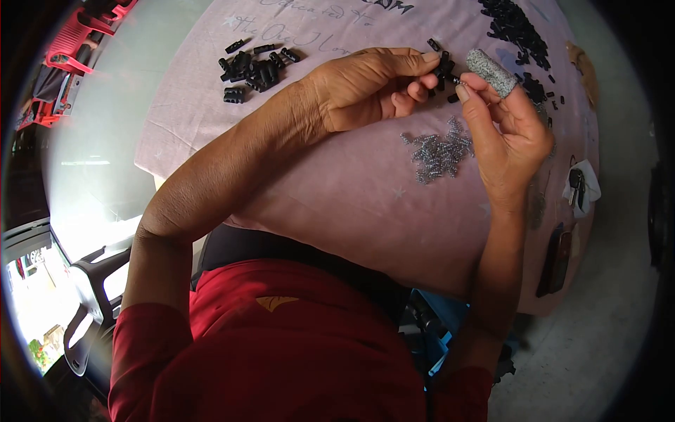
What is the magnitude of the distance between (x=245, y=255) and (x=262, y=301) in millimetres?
130

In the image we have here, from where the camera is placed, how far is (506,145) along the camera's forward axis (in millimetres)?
125

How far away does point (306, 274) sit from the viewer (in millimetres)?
306

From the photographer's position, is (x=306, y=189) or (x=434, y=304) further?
(x=434, y=304)

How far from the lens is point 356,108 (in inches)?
6.73

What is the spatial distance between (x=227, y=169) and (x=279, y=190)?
0.067 m

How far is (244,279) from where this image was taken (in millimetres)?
276

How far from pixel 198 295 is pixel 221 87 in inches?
11.59

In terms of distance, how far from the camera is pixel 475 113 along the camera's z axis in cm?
13.2

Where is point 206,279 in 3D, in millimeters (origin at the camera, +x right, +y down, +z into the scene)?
(-201, 99, 286)

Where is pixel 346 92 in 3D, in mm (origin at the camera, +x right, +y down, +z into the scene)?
(9, -95, 147)

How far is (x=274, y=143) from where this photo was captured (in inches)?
6.65

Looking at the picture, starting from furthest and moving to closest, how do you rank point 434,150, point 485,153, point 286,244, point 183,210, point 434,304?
1. point 434,304
2. point 286,244
3. point 434,150
4. point 183,210
5. point 485,153

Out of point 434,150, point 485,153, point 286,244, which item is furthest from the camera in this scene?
point 286,244

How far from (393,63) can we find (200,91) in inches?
8.58

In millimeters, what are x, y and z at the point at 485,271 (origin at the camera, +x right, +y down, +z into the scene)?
(173, 64, 202)

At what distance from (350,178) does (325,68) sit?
0.115m

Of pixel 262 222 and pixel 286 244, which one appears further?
pixel 286 244

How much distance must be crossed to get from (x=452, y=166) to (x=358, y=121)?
0.127 metres

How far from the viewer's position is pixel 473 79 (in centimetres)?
12.7

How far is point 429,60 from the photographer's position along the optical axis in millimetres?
134

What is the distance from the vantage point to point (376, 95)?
180 millimetres
